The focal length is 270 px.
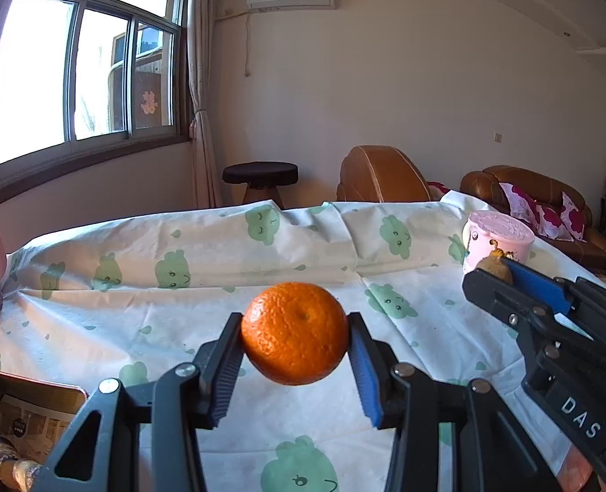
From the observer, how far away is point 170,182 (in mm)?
1782

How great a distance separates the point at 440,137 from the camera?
6.854ft

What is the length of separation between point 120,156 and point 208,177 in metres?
0.92

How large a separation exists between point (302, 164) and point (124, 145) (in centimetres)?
153.1

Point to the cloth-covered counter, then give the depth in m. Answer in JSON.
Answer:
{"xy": [216, 302], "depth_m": 0.258}

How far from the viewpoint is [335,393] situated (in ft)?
0.55

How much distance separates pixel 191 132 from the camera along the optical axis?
76.60 inches

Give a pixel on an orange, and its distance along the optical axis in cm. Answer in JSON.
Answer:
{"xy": [294, 331], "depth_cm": 9.4}

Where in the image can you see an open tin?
[20, 407]

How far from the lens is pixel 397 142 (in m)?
2.17

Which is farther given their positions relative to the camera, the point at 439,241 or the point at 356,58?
the point at 356,58

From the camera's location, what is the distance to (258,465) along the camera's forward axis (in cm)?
11.6

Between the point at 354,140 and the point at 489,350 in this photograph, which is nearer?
the point at 489,350

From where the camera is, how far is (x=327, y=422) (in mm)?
147

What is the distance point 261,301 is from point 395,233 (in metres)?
0.28

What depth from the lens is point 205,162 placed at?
6.729ft

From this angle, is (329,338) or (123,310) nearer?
(329,338)

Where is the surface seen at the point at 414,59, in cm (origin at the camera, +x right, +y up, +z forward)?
(100.9, 167.9, 180.1)

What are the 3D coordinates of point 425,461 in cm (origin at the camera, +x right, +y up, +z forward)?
(2.8, -4.7, 4.0)

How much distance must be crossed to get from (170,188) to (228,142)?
79.5cm
